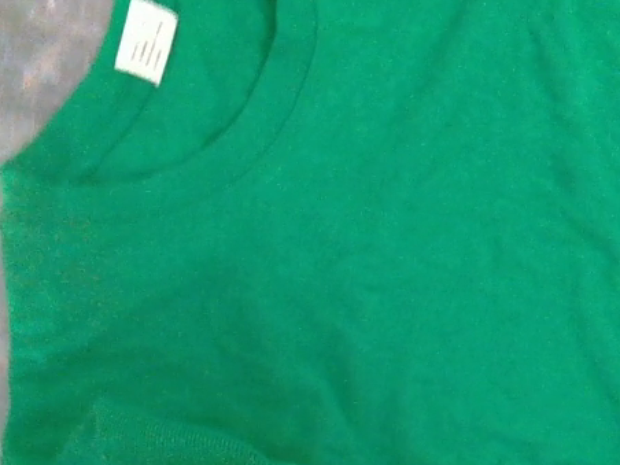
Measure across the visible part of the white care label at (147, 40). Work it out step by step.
Actual size ≈ 2.1 cm
Edges: (123, 33), (170, 47)
Size in the image = sqrt((170 - 123)^2 + (47 - 33)^2) = 49 px
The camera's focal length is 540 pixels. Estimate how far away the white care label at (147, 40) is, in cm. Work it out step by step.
Distance = focal length * actual size / size in the image = 540 * 2.1 / 49 = 23.1 cm
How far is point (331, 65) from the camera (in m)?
0.256
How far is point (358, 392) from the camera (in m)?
0.261
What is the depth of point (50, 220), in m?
0.230
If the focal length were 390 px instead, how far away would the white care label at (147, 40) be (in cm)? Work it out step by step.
Distance = focal length * actual size / size in the image = 390 * 2.1 / 49 = 16.7 cm
